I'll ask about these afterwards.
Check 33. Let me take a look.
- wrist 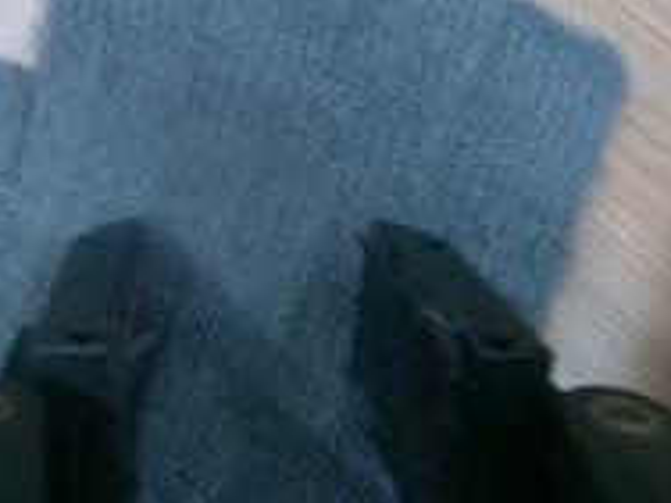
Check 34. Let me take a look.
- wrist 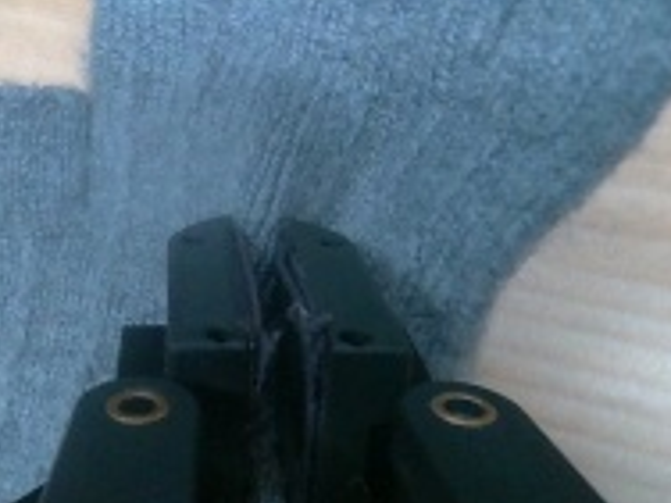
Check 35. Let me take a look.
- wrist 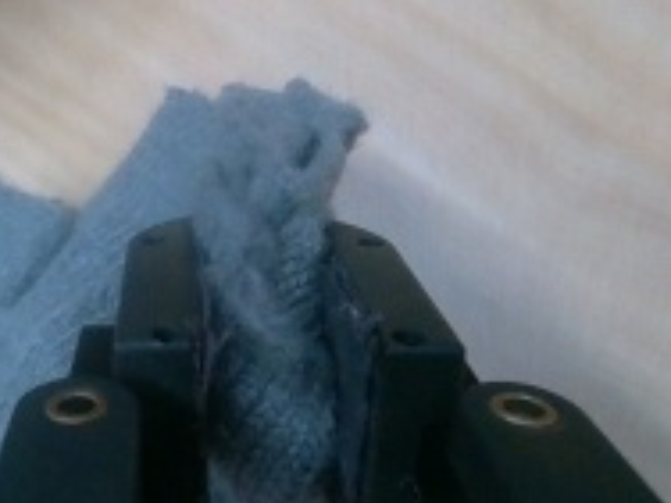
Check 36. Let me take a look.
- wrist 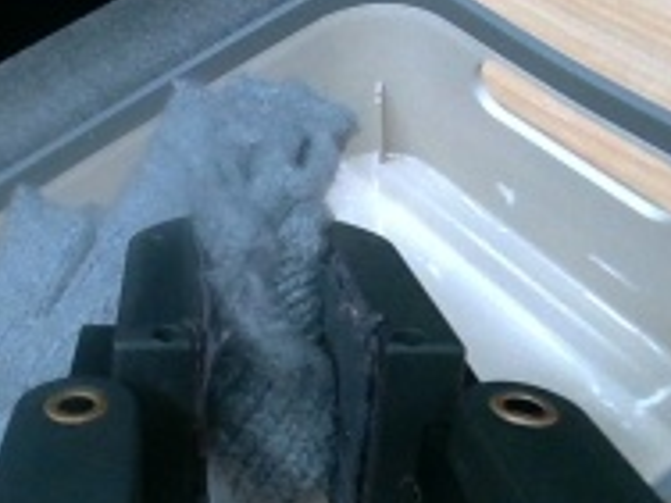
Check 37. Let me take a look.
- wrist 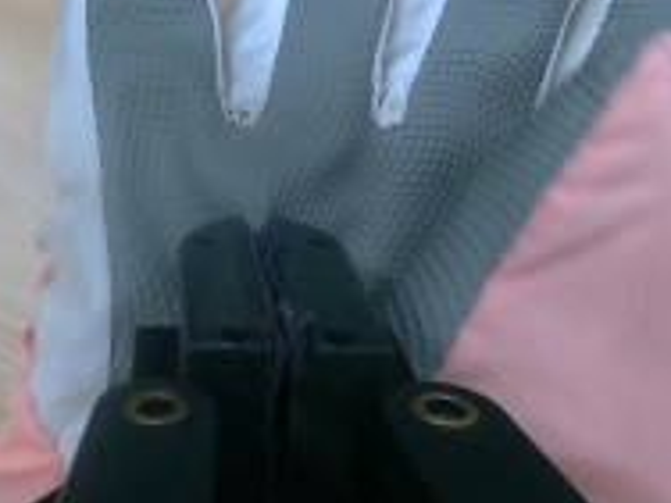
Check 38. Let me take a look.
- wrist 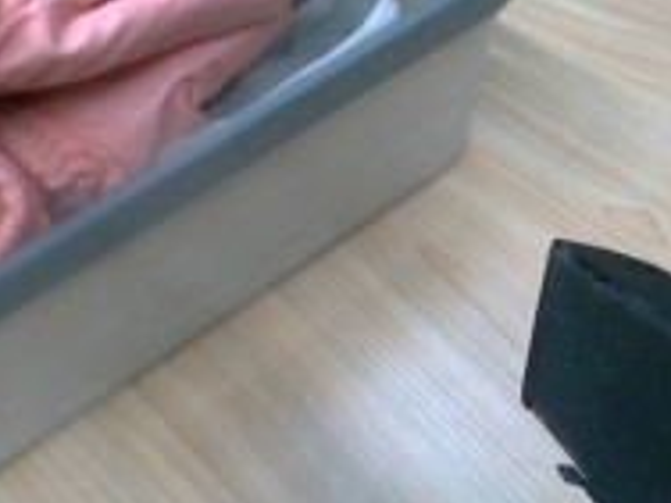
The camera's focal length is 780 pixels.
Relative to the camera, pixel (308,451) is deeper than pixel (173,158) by 0.049 m.
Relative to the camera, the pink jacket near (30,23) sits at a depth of 0.186 m.
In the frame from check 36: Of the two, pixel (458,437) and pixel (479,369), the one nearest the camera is pixel (458,437).
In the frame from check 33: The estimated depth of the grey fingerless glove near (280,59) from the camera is 0.104 m.
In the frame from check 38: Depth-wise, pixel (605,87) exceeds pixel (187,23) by 0.107 m.
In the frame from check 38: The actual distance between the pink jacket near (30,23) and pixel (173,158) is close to 0.052 m.
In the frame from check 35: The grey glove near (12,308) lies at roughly 0.144 m from the camera.
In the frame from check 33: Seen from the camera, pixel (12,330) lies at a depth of 0.090 m.
